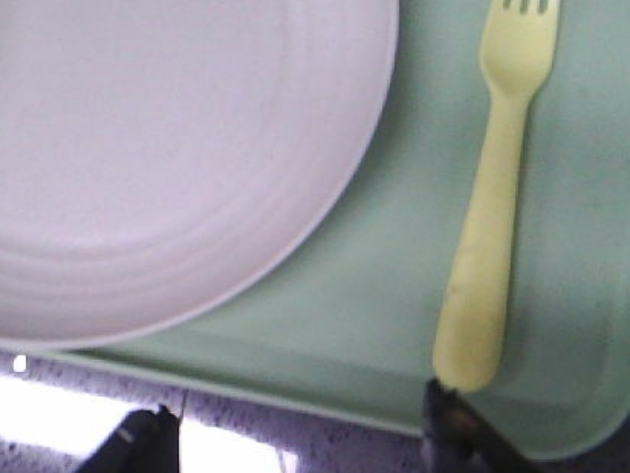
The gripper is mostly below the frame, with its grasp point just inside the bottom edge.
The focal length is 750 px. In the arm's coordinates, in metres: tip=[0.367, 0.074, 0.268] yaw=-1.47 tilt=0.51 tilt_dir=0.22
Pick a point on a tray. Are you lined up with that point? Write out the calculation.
Tray: at (329, 339)
Spot straight below the gripper: (328, 406)
Offset right in the picture: about 0.001 m
Offset up in the picture: about 0.023 m
Picture right, in the arm's axes = (cos(yaw), sin(yaw)) = (cos(-1.47), sin(-1.47)) = (0.101, -0.995)
Picture up, in the arm's axes = (-sin(yaw), cos(yaw)) = (0.995, 0.101)
Move = offset right * picture right + offset up * picture up = 0.001 * (0.101, -0.995) + 0.023 * (0.995, 0.101) = (0.023, 0.001) m
Goal = tip + move = (0.367, 0.074) + (0.023, 0.001) = (0.390, 0.075) m
Length of the move = sqrt(0.023^2 + 0.001^2) = 0.023 m
Lined up (within 0.02 m)? 0.023 >= 0.02, so no
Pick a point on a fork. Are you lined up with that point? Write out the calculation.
Fork: at (520, 26)
Spot straight below the gripper: (328, 406)
Offset right in the picture: about 0.071 m
Offset up in the picture: about 0.127 m
Picture right, in the arm's axes = (cos(yaw), sin(yaw)) = (cos(-1.47), sin(-1.47)) = (0.101, -0.995)
Picture up, in the arm's axes = (-sin(yaw), cos(yaw)) = (0.995, 0.101)
Move = offset right * picture right + offset up * picture up = 0.071 * (0.101, -0.995) + 0.127 * (0.995, 0.101) = (0.134, -0.058) m
Goal = tip + move = (0.367, 0.074) + (0.134, -0.058) = (0.501, 0.016) m
Length of the move = sqrt(0.134^2 + (-0.058)^2) = 0.146 m
Lined up (within 0.02 m)? 0.146 >= 0.02, so no
